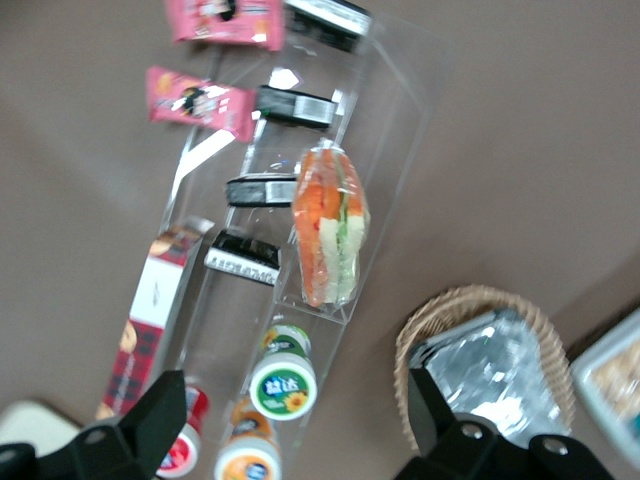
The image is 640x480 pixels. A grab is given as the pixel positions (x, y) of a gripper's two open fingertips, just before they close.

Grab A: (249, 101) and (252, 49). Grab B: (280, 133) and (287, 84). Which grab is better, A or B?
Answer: B

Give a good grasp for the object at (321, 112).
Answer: [[252, 99], [339, 118]]

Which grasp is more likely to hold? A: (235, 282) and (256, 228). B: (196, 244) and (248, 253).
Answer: A

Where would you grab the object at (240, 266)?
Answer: [[239, 290], [257, 222]]

